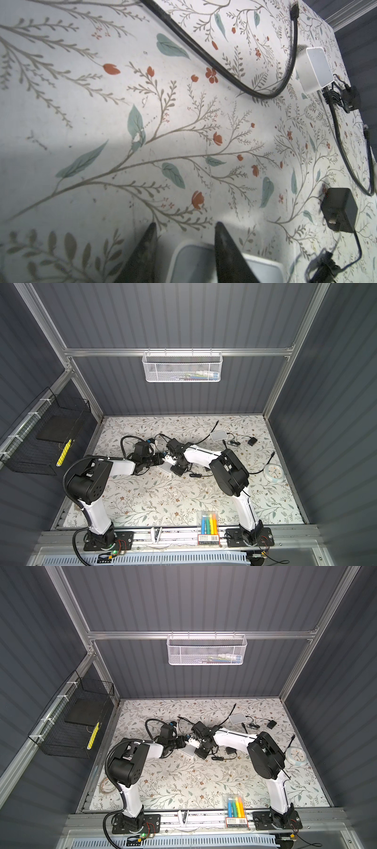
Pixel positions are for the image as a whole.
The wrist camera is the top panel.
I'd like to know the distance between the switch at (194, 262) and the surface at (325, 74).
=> 37.6 centimeters
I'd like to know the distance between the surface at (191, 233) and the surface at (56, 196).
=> 8.3 centimeters
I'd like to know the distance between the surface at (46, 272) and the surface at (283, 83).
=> 29.3 centimeters
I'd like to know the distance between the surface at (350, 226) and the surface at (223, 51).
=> 26.5 centimeters
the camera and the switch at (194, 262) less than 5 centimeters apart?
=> nope
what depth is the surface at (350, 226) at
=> 21.2 centimeters
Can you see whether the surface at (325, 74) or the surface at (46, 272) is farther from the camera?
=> the surface at (325, 74)
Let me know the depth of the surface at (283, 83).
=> 23.5 centimeters
